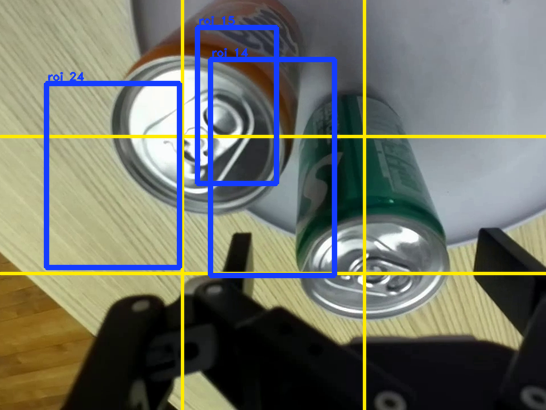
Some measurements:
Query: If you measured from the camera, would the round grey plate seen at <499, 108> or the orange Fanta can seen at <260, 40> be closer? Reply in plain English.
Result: The orange Fanta can is closer to the camera.
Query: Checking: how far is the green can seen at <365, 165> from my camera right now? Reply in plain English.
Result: Roughly 15.8 cm.
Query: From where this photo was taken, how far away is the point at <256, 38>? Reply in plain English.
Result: Maybe 13.6 cm.
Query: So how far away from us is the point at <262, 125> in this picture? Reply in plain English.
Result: Its depth is about 12.2 cm.
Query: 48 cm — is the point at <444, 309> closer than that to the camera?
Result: yes
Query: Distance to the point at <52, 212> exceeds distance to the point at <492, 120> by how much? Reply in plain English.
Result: 6.5 cm, approximately.
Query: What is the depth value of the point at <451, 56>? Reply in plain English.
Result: Close to 20.3 cm.
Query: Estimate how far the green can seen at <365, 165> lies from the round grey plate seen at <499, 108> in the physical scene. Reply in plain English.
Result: approx 10.9 cm
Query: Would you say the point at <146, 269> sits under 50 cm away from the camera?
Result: yes
